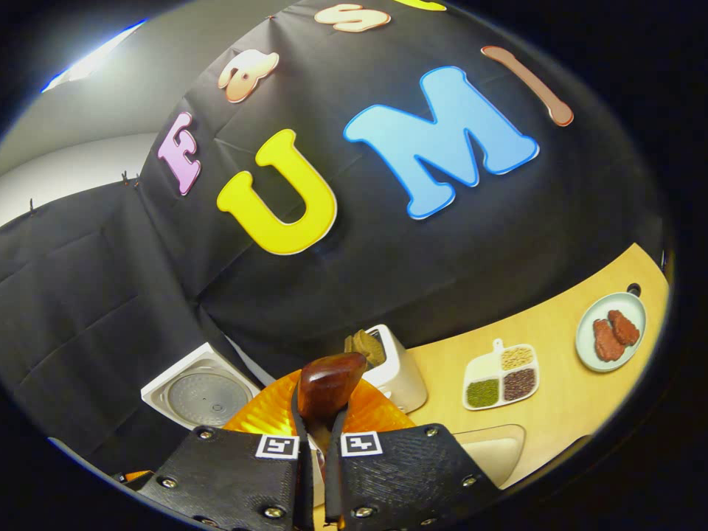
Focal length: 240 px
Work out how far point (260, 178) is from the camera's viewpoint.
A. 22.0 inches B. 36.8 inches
A
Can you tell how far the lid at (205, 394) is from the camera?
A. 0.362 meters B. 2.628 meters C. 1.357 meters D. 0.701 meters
A
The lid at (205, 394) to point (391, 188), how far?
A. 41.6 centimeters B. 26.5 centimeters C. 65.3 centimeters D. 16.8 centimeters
C
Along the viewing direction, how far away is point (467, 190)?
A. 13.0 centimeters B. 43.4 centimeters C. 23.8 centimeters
B
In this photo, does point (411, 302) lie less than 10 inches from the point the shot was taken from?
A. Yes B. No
B
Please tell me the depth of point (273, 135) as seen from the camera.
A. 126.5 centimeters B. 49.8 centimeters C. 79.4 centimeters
B
